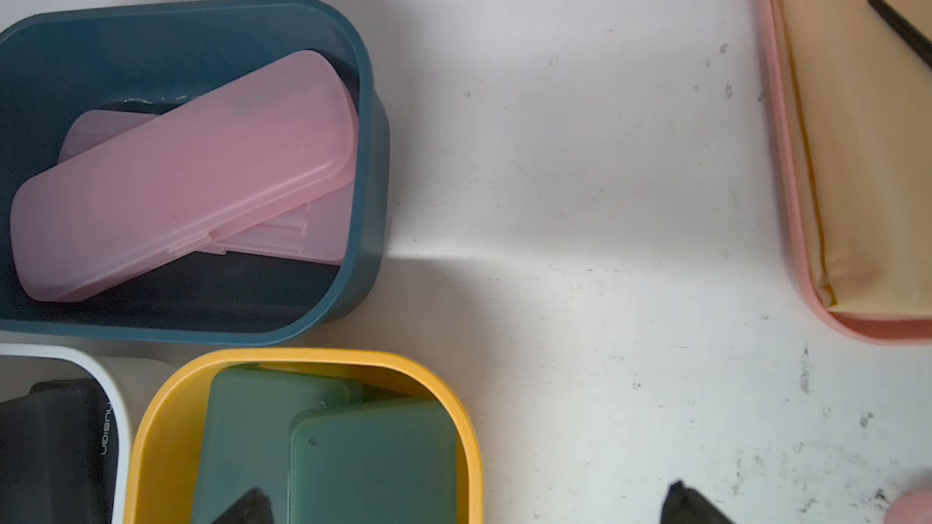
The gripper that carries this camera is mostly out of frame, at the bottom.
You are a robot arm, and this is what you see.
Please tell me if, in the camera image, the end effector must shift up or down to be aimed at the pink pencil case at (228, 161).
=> up
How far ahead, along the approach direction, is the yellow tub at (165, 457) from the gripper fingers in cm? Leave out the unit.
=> 8.0
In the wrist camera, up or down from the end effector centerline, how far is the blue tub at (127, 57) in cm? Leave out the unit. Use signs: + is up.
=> 8.1
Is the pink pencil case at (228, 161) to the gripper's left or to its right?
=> left
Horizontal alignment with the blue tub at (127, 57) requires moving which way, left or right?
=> left
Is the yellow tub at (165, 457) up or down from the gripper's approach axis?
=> down
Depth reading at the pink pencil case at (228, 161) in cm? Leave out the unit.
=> 23.7
